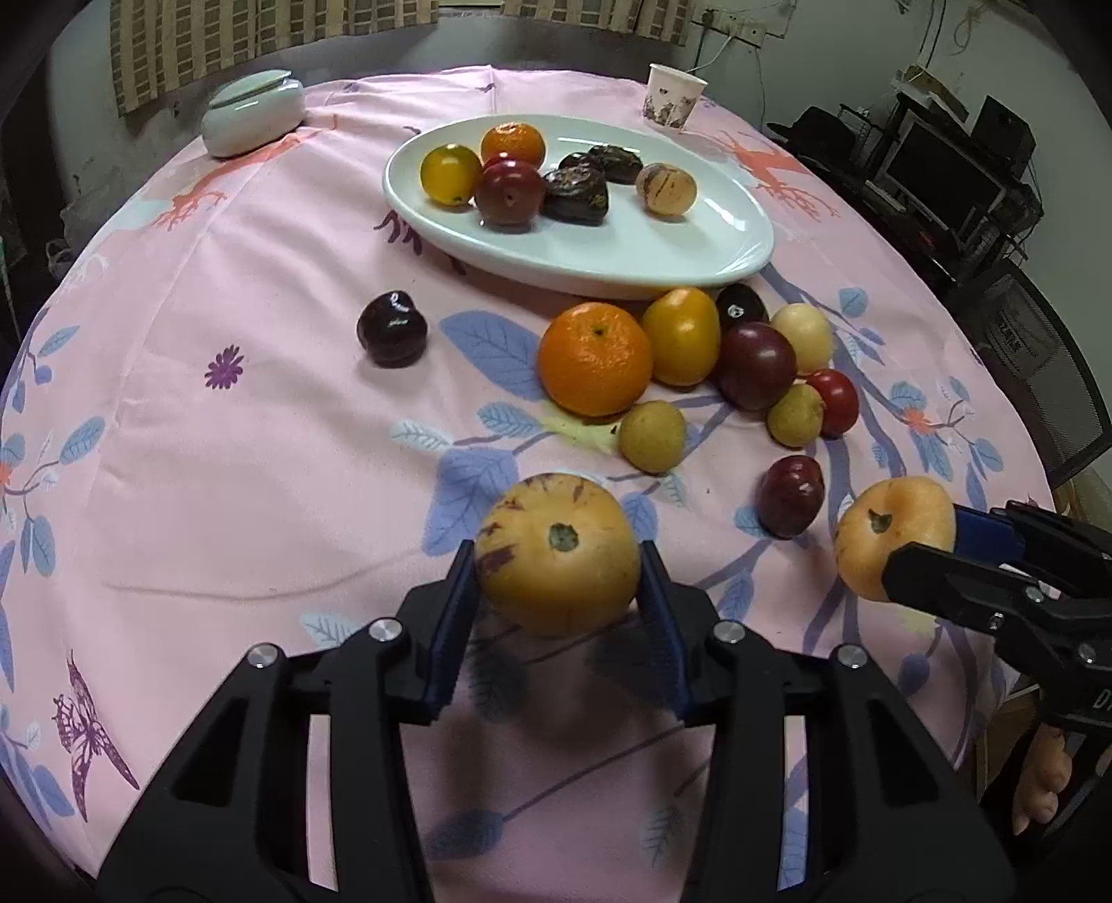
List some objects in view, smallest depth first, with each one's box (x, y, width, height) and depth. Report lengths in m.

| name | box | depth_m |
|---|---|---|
| dark dried fruit | [357, 290, 70, 77] | 0.161 |
| yellow tomato | [641, 288, 80, 100] | 0.163 |
| red cherry tomato | [806, 369, 53, 69] | 0.171 |
| red cherry tomato | [474, 159, 71, 67] | 0.201 |
| yellow tomato | [420, 144, 62, 62] | 0.209 |
| dark dried fruit | [541, 164, 68, 61] | 0.222 |
| white oval plate | [383, 114, 391, 185] | 0.252 |
| dark dried fruit | [587, 145, 56, 40] | 0.269 |
| white paper cup | [642, 63, 65, 67] | 0.362 |

